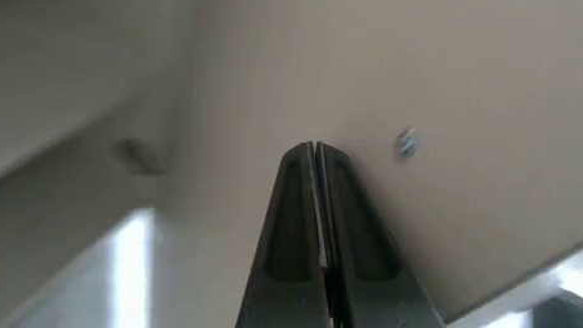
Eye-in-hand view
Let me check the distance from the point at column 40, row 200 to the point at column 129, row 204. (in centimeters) ~12 centimeters
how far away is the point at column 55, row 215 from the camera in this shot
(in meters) ~0.57 meters
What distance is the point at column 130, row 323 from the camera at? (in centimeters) ~66 centimeters
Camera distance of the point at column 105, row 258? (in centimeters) ~67 centimeters
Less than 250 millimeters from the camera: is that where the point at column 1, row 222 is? Nope
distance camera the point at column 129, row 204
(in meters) ~0.64 meters
